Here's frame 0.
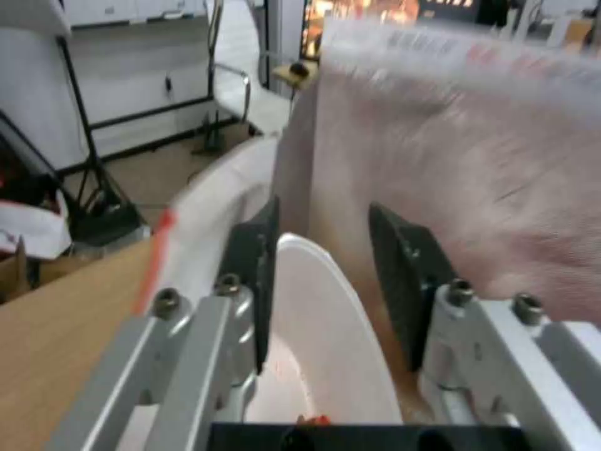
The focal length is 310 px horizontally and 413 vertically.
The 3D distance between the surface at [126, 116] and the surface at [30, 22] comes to 1.42m.
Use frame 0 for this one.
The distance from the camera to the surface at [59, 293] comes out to 0.51m.
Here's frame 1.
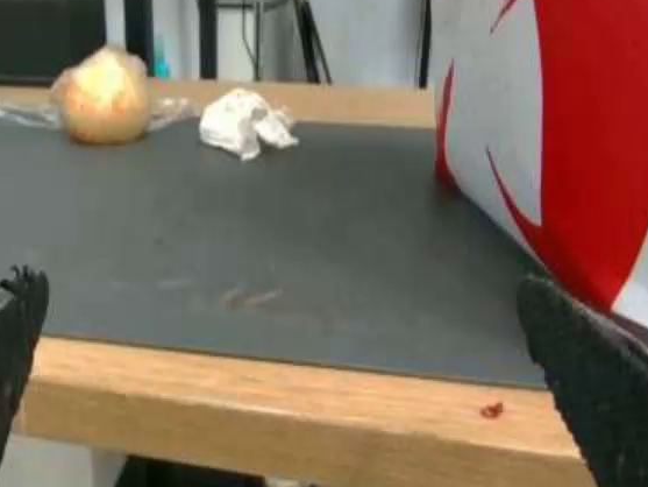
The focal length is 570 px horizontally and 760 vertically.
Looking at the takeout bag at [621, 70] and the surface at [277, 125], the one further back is the surface at [277, 125].
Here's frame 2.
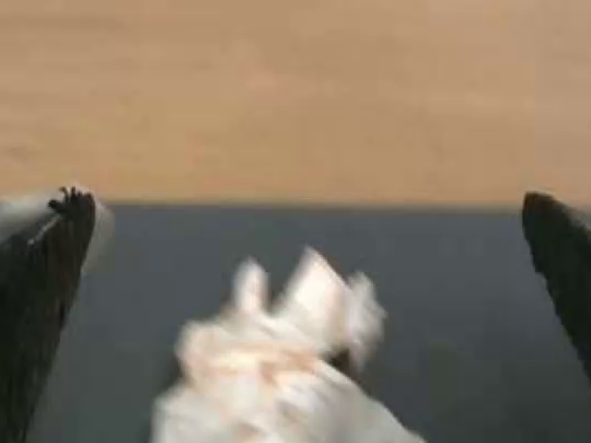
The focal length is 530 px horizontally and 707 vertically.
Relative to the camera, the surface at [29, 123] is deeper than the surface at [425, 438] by 0.09m.
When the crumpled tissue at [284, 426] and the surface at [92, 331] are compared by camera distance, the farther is the surface at [92, 331].
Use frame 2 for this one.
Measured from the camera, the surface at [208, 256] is 0.24m away.
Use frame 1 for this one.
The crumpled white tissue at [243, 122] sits 0.49m from the camera.
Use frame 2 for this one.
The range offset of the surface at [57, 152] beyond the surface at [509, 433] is 0.07m.
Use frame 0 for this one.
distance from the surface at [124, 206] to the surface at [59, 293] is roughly 1.62m
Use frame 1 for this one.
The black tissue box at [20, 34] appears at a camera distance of 0.73m.
